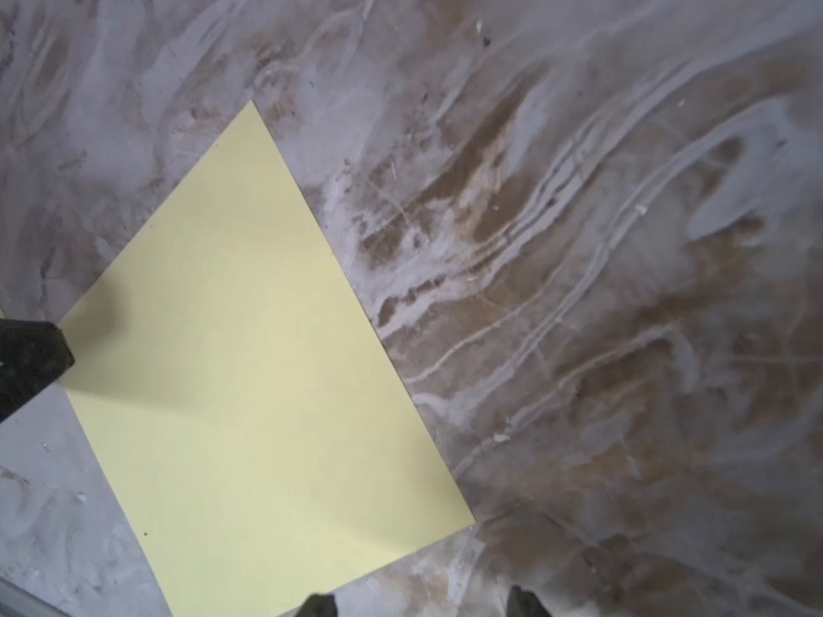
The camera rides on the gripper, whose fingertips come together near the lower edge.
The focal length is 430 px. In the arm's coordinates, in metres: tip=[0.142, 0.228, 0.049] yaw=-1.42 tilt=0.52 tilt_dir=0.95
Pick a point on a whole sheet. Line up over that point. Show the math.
Whole sheet: at (252, 389)
Where the gripper would land: (472, 537)
Gap right in the image ~ -0.082 m
Gap up in the image ~ 0.038 m
Image right, in the arm's axes = (cos(yaw), sin(yaw)) = (cos(-1.42), sin(-1.42)) = (0.150, -0.989)
Image up, in the arm's axes = (-sin(yaw), cos(yaw)) = (0.989, 0.150)
Move = gap right * image right + gap up * image up = -0.082 * (0.150, -0.989) + 0.038 * (0.989, 0.150) = (0.025, 0.087) m
New position = tip + move = (0.142, 0.228) + (0.025, 0.087) = (0.167, 0.315) m
Distance to move = sqrt(0.025**2 + 0.087**2) = 0.091 m
Lined up before the move (within 0.02 m)? 0.091 >= 0.02, so no
